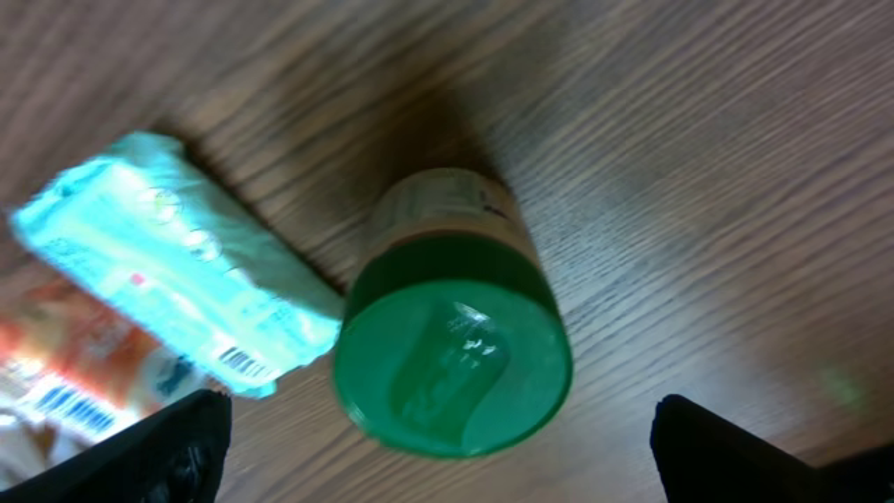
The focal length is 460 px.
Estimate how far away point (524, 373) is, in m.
0.12
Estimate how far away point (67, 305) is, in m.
0.18
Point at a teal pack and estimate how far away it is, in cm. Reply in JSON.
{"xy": [134, 225], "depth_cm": 15.6}
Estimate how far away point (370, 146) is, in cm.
17.6
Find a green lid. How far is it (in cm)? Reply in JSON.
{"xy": [454, 354], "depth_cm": 11.9}
